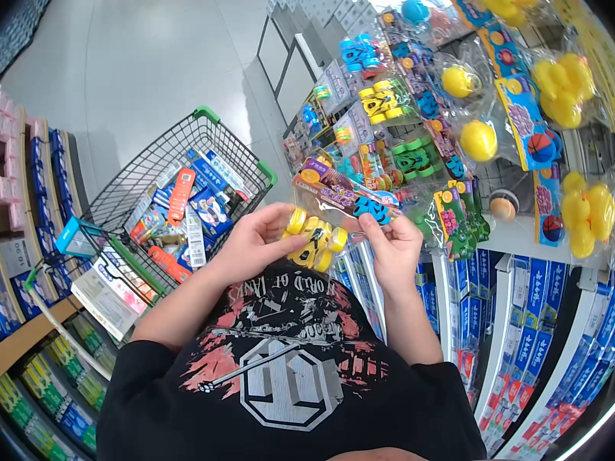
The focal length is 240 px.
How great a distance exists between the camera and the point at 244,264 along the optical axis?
0.298m

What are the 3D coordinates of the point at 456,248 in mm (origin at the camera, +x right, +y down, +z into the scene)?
(269, 32, 365)

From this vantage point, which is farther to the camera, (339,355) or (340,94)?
(340,94)

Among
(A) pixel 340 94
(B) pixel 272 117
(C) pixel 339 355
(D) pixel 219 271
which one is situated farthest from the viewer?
(B) pixel 272 117

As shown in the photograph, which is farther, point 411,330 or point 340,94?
point 340,94

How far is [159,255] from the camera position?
882 mm

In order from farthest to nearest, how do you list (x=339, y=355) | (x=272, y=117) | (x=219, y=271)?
(x=272, y=117), (x=219, y=271), (x=339, y=355)

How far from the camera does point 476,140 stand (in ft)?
0.782

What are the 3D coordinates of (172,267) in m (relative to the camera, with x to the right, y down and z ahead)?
(-0.594, 0.163, 0.914)

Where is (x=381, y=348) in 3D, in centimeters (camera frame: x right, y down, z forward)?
(9.9, 15.9, 27.8)

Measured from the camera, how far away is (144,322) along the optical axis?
0.277 metres

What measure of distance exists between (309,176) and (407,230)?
0.140 meters

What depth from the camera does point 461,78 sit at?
0.233 m

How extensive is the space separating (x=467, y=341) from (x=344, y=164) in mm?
720

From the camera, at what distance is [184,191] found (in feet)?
2.691

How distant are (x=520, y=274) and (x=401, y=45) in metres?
0.519

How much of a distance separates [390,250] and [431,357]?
23.0 cm

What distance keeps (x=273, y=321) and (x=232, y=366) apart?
0.113 metres

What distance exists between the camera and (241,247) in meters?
0.297

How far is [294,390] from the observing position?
7.77 inches

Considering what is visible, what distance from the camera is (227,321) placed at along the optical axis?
0.301 meters

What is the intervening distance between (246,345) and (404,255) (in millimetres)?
220

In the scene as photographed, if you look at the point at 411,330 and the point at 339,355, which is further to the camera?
the point at 411,330
